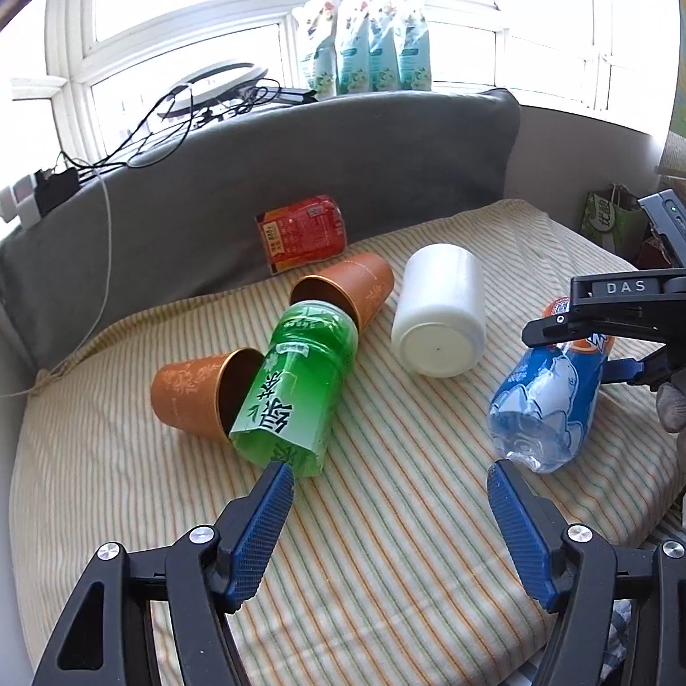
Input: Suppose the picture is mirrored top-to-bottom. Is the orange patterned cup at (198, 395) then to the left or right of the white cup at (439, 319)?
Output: left
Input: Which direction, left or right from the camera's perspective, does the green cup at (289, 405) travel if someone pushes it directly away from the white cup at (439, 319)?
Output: left
